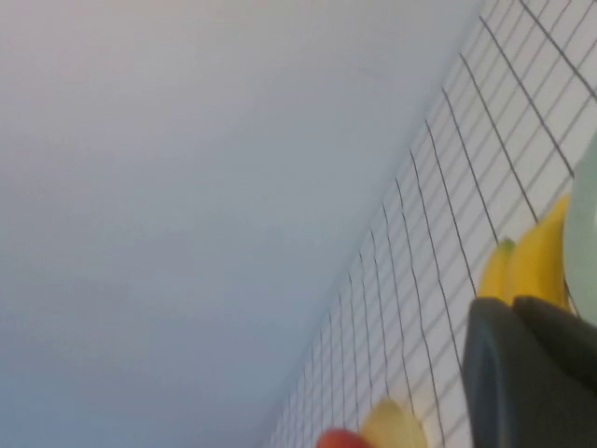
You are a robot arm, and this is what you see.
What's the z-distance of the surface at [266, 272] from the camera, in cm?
93.0 centimeters, roughly.

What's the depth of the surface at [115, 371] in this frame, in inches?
41.7 inches from the camera.

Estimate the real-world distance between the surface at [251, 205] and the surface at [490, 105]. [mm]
roughly 378 millimeters

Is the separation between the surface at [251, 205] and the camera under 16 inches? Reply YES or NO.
NO

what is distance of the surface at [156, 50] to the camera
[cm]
Somewhere near 71.0 centimeters.

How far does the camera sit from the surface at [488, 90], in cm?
It's roughly 62.3 centimeters from the lens.

